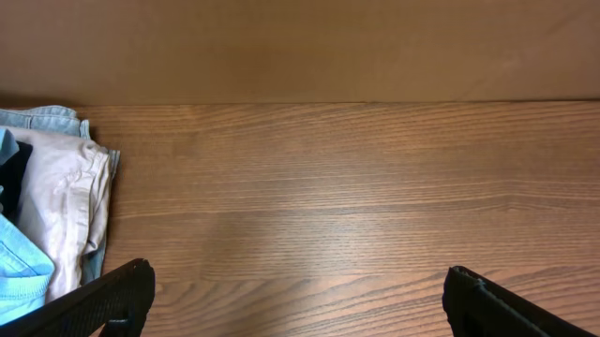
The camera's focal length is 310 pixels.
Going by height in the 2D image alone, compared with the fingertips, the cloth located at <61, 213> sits higher.
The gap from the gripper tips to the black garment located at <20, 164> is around 15.3 in.
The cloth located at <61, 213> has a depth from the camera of 12.4 in.
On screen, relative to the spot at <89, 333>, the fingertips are higher.
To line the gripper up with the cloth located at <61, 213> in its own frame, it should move 9.9 in left and 4.3 in down.
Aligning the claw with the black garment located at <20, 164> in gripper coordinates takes 12.1 in left and 2.7 in down.
